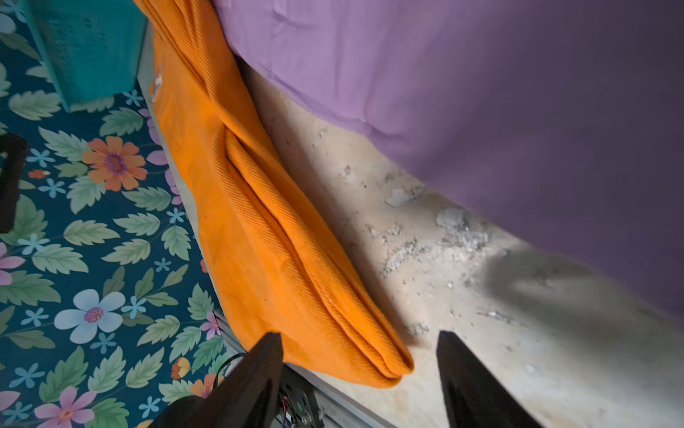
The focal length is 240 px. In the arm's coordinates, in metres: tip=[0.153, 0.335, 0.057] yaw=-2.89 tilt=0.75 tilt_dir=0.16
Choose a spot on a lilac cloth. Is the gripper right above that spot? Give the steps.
Lilac cloth: pixel (521, 101)
Spot straight below the gripper: (414, 281)
Gap right in the picture ~ 0.029 m
Gap up in the picture ~ 0.083 m
Picture right, in the arm's axes = (cos(yaw), sin(yaw)) = (cos(-2.89), sin(-2.89)) = (-0.969, -0.249)
Picture up, in the arm's axes = (-sin(yaw), cos(yaw)) = (0.249, -0.969)
Move = gap right * picture right + gap up * picture up = 0.029 * (-0.969, -0.249) + 0.083 * (0.249, -0.969) = (-0.007, -0.088) m
New position = tip + move = (0.153, 0.335) + (-0.007, -0.088) = (0.146, 0.247) m
Distance to move = sqrt((-0.007)**2 + (-0.088)**2) = 0.088 m
Lined up (within 0.02 m)? 0.088 >= 0.02, so no
